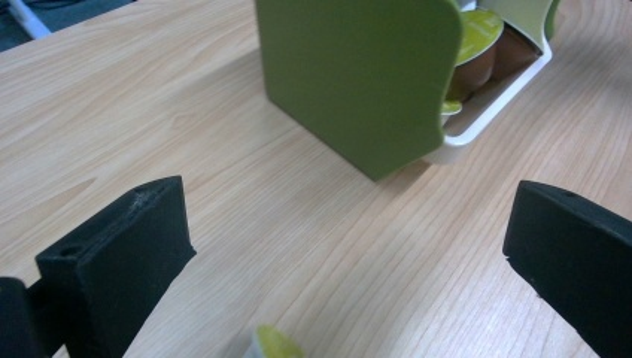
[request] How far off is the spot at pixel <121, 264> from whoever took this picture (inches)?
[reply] 2.5 inches
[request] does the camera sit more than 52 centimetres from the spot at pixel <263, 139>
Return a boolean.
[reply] False
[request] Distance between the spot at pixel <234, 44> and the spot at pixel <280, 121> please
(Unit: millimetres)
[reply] 115 millimetres
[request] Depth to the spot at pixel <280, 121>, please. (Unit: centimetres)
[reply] 25.7 centimetres
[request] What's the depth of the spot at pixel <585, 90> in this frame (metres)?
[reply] 0.290 metres
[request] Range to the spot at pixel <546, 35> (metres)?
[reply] 0.212 metres
